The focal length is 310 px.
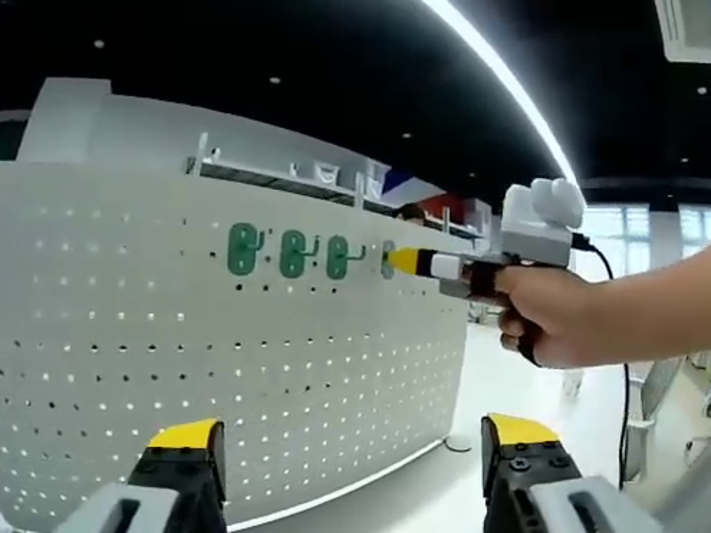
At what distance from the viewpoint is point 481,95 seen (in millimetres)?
2421

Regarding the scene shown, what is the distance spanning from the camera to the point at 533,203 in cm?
21.6

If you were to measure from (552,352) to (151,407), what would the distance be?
0.340 m

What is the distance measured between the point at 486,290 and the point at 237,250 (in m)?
0.219

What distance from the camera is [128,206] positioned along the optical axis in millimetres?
184

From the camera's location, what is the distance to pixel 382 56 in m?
2.039

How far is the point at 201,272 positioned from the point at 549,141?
3452 mm

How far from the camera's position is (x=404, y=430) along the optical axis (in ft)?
1.332

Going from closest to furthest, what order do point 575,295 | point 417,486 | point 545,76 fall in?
point 575,295, point 417,486, point 545,76

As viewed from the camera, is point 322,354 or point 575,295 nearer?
point 575,295

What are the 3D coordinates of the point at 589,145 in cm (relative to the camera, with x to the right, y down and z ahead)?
(293.8, -155.4, 275.5)

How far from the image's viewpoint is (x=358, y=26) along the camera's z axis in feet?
5.586

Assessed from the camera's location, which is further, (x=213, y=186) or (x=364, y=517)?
(x=364, y=517)

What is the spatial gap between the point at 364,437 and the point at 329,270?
0.225m

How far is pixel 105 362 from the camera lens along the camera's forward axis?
0.170 m

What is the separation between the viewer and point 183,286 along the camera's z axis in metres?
0.216

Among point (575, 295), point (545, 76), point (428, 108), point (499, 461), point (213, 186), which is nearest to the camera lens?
point (499, 461)

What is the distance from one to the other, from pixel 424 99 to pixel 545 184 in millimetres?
2883

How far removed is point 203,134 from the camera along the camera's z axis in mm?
1858

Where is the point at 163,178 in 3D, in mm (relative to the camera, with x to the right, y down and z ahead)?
(-152, -72, 200)

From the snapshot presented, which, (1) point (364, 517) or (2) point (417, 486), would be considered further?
(2) point (417, 486)

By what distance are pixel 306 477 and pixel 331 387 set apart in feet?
0.403

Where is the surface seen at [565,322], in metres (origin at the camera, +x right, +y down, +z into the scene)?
(0.164, 0.041, 0.193)
